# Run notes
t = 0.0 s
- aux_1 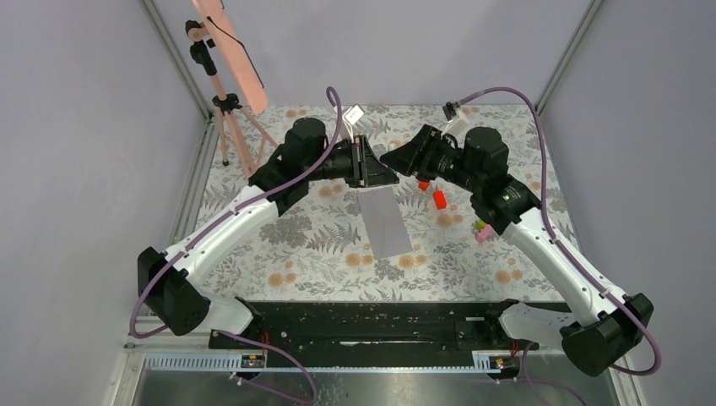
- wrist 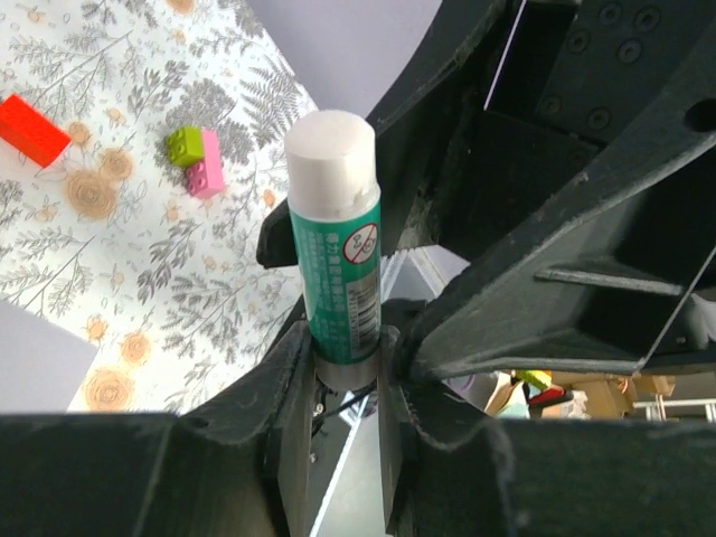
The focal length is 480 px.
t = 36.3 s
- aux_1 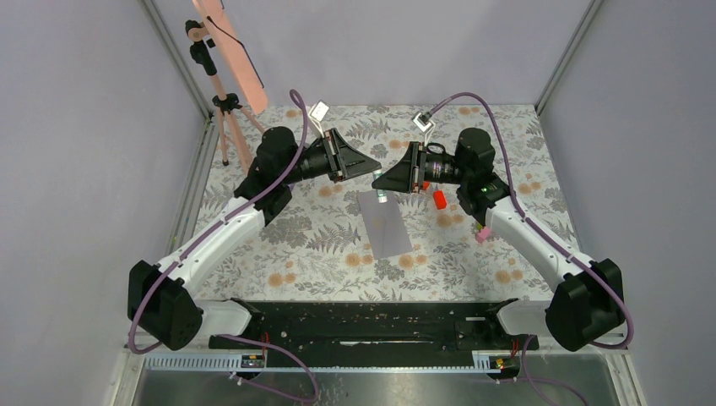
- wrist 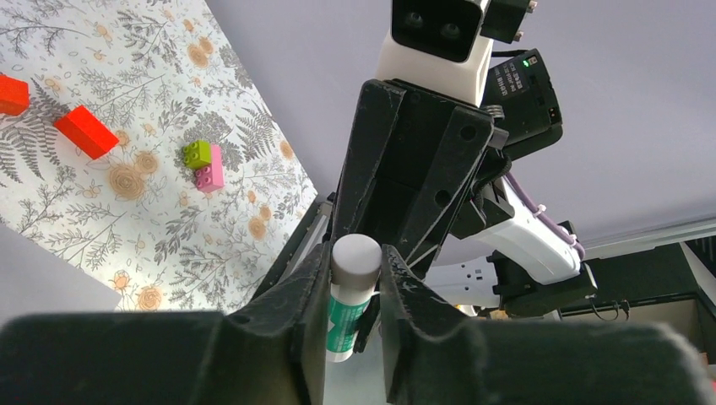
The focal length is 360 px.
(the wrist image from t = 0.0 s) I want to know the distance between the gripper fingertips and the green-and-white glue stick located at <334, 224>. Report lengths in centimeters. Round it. 6
